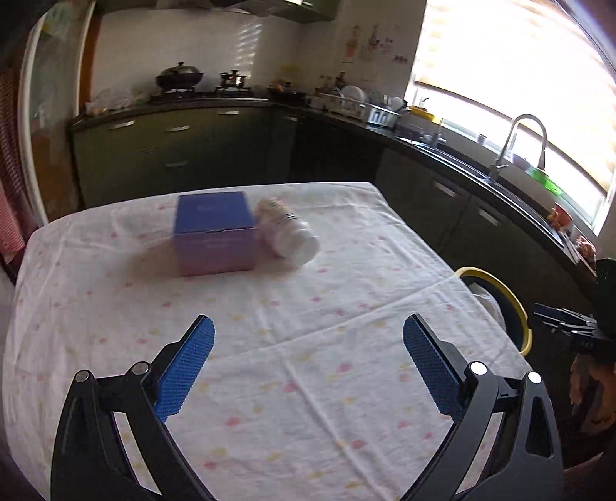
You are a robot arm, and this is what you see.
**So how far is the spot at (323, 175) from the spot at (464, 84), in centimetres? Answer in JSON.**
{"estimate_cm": 107.3}

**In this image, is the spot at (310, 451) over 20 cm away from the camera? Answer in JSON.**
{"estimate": false}

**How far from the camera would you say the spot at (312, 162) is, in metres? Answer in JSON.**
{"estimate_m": 1.213}

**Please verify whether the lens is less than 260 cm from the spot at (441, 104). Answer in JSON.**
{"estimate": true}

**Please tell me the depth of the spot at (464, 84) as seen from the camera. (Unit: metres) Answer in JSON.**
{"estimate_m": 0.879}

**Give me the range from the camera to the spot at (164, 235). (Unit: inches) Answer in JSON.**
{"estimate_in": 10.0}

